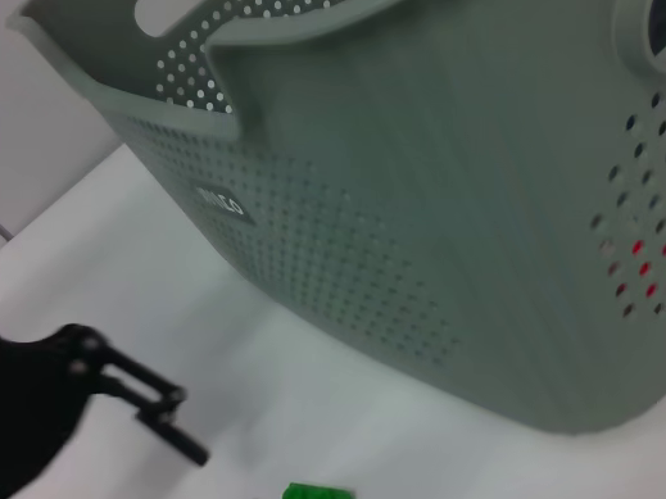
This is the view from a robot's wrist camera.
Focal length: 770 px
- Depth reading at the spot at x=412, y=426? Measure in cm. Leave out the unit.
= 34.5
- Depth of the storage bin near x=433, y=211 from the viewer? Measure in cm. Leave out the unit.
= 22.1
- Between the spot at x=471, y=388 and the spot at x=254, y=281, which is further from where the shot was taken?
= spot at x=254, y=281
